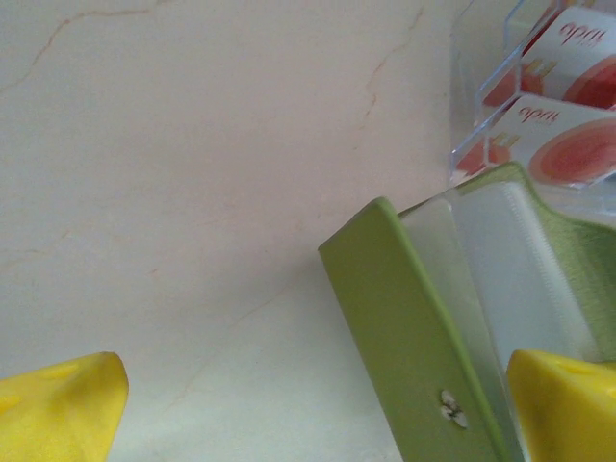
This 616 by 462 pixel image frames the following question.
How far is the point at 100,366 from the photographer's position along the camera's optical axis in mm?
85

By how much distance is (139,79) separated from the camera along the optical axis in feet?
0.606

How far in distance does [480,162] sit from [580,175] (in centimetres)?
6.3

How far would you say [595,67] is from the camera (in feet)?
0.547

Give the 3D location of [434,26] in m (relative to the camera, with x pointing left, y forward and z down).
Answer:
(-0.074, 0.220, -0.120)

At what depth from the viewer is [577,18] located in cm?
14.7

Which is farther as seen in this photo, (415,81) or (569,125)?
(415,81)

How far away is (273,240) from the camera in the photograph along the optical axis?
0.611ft

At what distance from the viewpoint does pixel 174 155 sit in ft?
0.600

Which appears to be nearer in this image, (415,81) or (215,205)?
(215,205)

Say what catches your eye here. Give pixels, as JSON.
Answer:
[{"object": "clear tray", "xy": [479, 90]}]

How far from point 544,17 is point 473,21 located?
0.085m

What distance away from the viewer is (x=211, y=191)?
0.603 feet

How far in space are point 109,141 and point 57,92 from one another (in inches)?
1.30

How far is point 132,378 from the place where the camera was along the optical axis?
0.545ft

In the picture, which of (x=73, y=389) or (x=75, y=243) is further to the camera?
(x=75, y=243)

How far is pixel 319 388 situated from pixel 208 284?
2.84 inches

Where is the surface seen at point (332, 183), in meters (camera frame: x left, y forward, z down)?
(-0.012, 0.196, -0.024)
